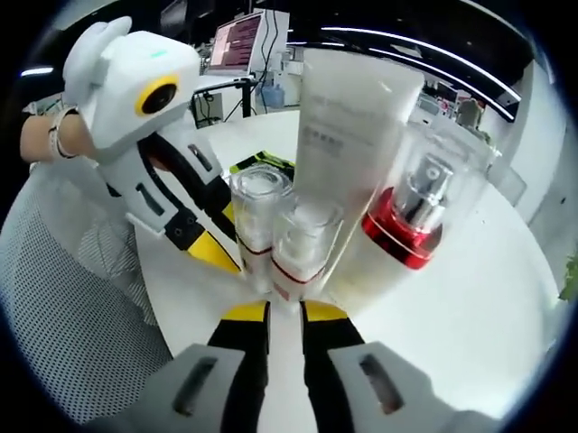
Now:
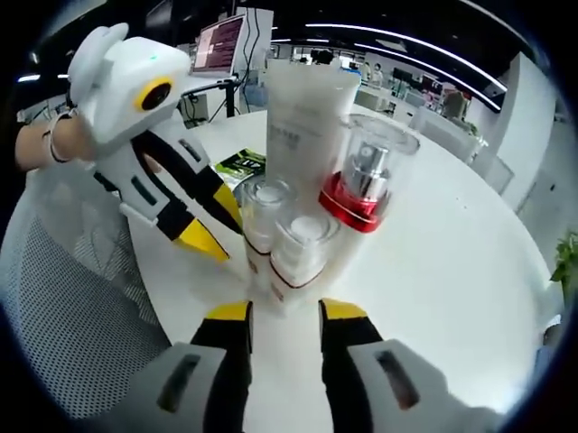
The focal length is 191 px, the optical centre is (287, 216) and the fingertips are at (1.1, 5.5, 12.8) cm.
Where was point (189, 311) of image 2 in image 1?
[193, 318]
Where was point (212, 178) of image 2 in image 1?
[222, 191]
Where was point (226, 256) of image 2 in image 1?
[237, 270]
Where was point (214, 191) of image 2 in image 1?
[224, 206]
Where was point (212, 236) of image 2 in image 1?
[223, 249]
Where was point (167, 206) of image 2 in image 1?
[176, 216]
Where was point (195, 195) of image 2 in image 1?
[204, 207]
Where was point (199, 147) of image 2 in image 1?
[210, 154]
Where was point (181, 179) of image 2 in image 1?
[190, 188]
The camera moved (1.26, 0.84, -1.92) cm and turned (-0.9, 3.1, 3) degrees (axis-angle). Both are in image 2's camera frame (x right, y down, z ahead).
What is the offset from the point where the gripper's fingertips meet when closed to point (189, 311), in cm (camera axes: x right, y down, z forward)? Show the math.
In image 1: (193, 318)
Lens distortion: too large to triangulate
Depth by eye ≈ 15.6 cm
Right of the camera ≈ -9.9 cm
Down from the camera ≈ 9.6 cm
Offset = (right, down, depth) - fingertips = (-9.9, 9.6, 15.6) - (1.1, 5.5, 12.8) = (-11.0, 4.1, 2.8) cm
Is that point where the fingertips would close? no
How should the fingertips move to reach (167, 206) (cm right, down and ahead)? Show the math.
In image 1: (176, 216)
Lens distortion: too large to triangulate
Depth by eye ≈ 11.6 cm
Right of the camera ≈ -8.5 cm
Down from the camera ≈ -0.7 cm
Offset = (right, down, depth) - fingertips = (-8.5, -0.7, 11.6) - (1.1, 5.5, 12.8) = (-9.6, -6.2, -1.2) cm
Is that point where the fingertips would close? no
